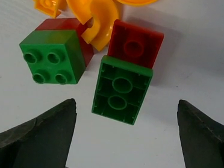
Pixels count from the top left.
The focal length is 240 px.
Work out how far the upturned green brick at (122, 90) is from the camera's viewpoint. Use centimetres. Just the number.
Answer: 15.1
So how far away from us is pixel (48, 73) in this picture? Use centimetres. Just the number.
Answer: 16.0
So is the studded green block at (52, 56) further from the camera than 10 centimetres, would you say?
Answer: yes
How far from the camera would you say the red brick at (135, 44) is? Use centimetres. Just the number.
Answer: 15.2
